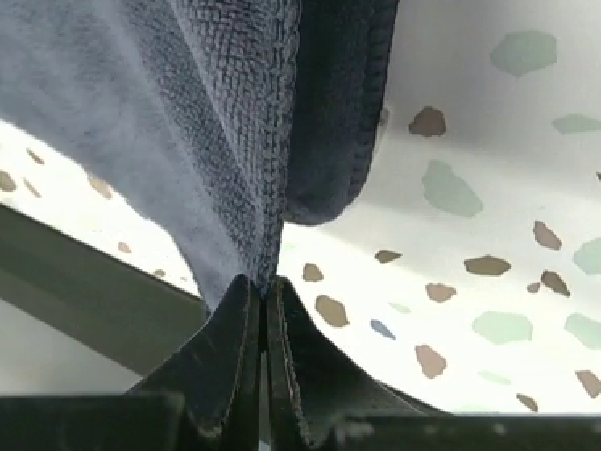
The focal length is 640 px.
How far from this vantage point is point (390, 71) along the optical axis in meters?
0.158

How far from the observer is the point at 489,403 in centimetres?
23.9

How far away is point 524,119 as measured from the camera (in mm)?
150

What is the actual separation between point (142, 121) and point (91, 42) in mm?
30

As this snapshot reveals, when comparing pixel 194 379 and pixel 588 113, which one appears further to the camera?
pixel 588 113

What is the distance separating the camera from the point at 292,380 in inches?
3.33

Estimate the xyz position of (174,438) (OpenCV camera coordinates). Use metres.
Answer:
(-0.007, 0.012, 0.035)

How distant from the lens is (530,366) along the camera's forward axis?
0.696 feet

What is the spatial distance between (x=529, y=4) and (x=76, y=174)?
200mm

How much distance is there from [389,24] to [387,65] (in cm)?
1.2

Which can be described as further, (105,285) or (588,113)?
(105,285)

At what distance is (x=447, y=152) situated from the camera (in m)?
0.167

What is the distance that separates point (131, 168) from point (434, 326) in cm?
12.2

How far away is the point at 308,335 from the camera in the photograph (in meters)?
0.104

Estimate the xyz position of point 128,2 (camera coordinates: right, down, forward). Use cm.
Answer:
(-4.9, -6.3, 17.5)

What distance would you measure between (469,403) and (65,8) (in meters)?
0.201

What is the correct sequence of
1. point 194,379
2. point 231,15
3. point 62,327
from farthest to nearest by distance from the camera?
1. point 62,327
2. point 231,15
3. point 194,379

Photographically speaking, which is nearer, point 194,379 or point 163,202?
point 194,379

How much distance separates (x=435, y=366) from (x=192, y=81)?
13.8cm

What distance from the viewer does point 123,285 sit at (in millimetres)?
319

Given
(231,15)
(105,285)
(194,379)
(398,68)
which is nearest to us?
(194,379)

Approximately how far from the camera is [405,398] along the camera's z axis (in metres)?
0.260

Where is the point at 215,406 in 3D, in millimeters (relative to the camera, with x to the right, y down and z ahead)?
(-10, 21, 75)
